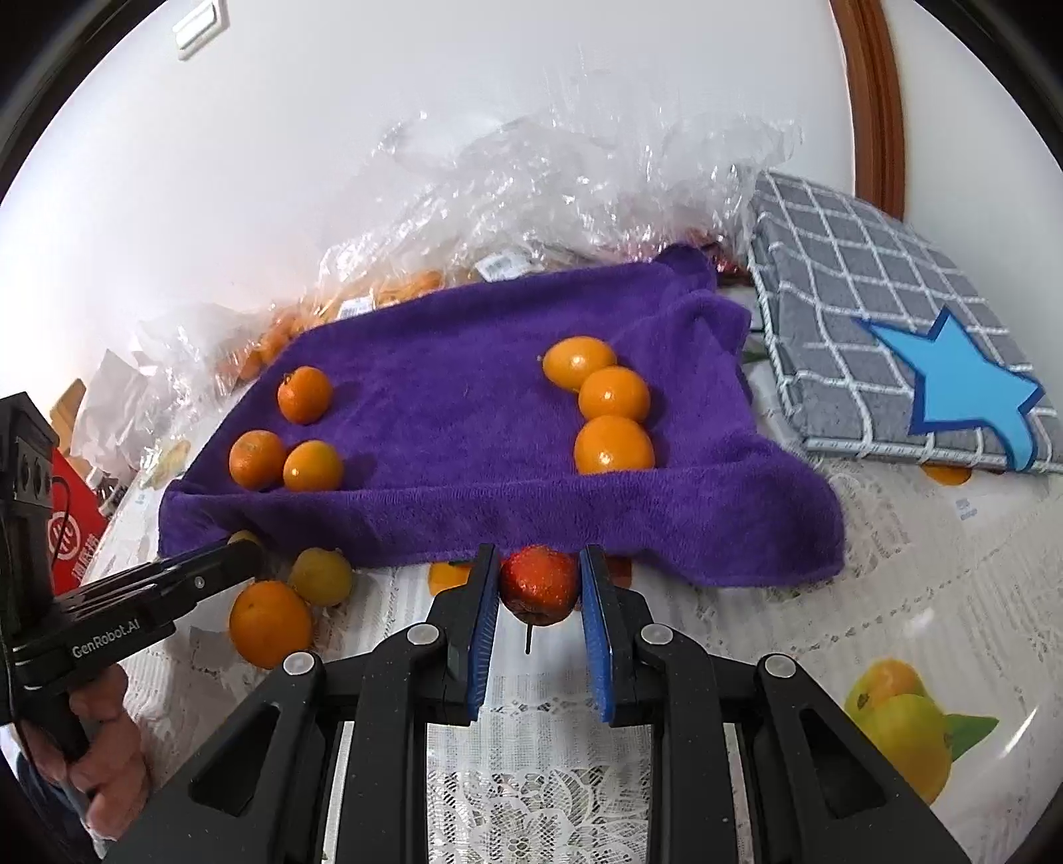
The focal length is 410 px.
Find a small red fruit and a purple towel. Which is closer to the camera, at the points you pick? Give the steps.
Small red fruit: pixel (538, 585), depth ≈ 10.6 cm
Purple towel: pixel (464, 398), depth ≈ 24.3 cm
Compare the depths: 10.6 < 24.3
Closer: small red fruit
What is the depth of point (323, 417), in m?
0.267
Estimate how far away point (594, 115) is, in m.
0.221
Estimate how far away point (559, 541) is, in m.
0.147
